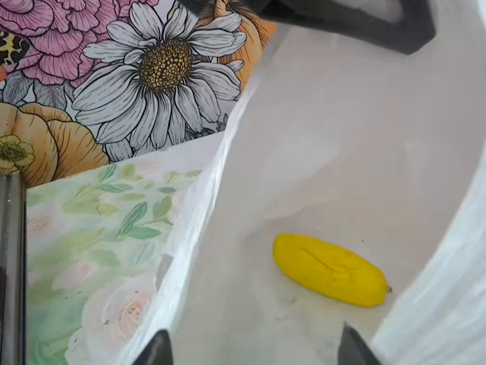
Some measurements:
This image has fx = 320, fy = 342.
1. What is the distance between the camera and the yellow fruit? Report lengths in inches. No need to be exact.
The yellow fruit sits about 13 inches away.
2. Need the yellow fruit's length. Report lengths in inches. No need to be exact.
Probably 5 inches.
